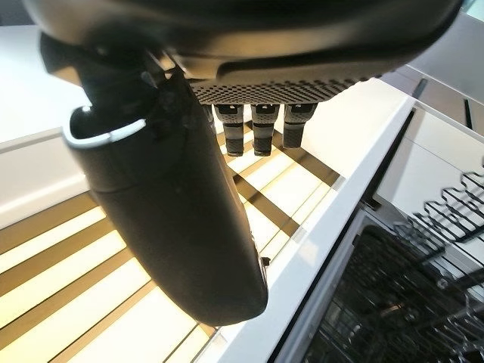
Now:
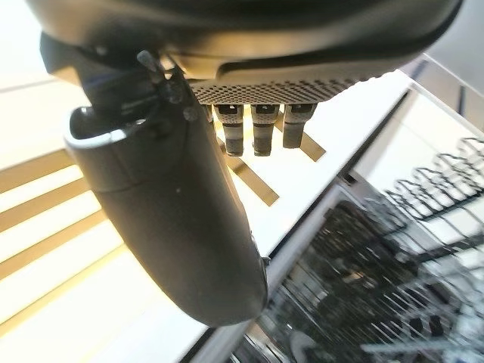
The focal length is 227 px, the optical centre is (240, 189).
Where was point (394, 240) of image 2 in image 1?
[432, 265]
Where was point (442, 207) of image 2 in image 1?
[475, 227]
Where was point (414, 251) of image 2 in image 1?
[455, 276]
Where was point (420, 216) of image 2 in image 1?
[455, 238]
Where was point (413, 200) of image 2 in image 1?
[444, 221]
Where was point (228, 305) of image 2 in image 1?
on the gripper
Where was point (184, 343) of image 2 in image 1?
out of view
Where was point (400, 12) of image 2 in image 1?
on the gripper
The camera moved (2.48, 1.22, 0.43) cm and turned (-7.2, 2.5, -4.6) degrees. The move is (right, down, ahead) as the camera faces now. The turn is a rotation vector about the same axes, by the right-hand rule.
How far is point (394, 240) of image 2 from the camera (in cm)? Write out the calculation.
Match in image 1: (432, 265)
Lens distortion: small
With the camera's turn undone = (432, 265) rotated by (7.2, -2.5, 4.6) degrees = (404, 246)
Parallax in x = 404 − 394 = 10 px
Pixels from centre = 404 − 240 = 164 px
Depth = (focal length × move right − pixels from centre × move ahead) / parallax = (227 × 2.48 − 164 × 0.43) / 10 = (562.96 − 70.52) / 10 = 492.44 / 10 = 49.2 cm
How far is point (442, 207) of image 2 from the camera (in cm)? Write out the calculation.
Match in image 1: (475, 227)
Lens distortion: small
With the camera's turn undone = (475, 227) rotated by (7.2, -2.5, 4.6) degrees = (449, 214)
Parallax in x = 449 − 442 = 7 px, too small to triangulate
Depth ≈ 43.5 cm
